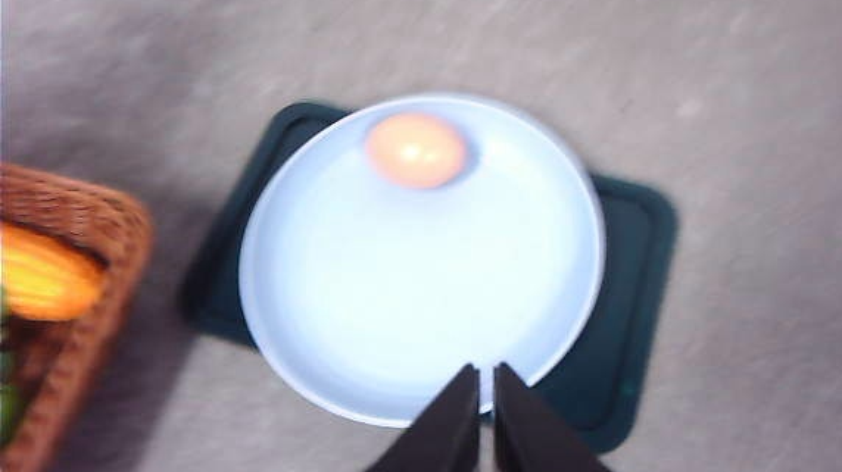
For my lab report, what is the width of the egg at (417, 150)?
5.9 centimetres
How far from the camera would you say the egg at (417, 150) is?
38.0 centimetres
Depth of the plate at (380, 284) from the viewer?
38.5 centimetres
